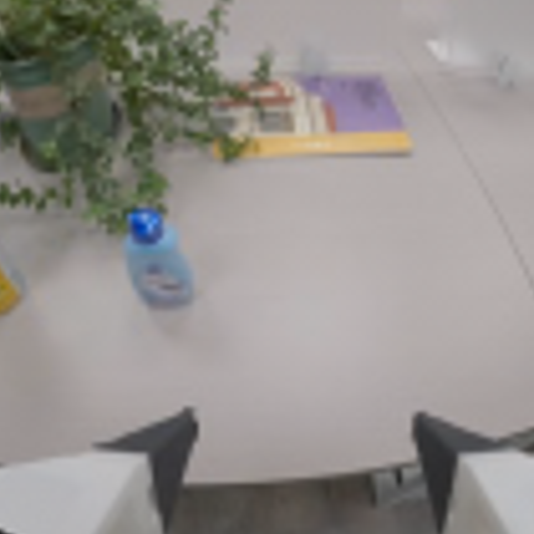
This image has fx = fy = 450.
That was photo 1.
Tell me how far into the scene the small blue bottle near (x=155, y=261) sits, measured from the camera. 355 mm.
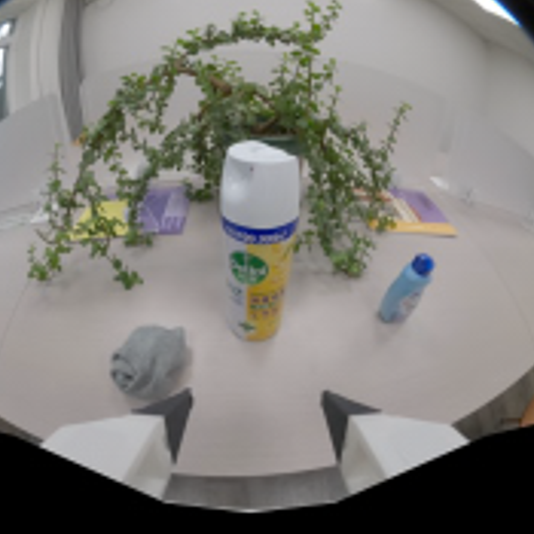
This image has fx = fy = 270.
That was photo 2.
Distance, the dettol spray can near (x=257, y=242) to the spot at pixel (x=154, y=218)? 350 mm.
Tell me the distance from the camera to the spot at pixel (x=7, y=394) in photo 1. 354 mm.
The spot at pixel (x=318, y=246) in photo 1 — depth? 455 mm.
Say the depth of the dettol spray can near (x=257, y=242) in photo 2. 204 mm.
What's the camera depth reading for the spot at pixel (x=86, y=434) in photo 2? 64 mm.
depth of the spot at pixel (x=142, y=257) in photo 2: 401 mm.
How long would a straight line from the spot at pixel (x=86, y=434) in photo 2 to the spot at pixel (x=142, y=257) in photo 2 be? 372 mm.
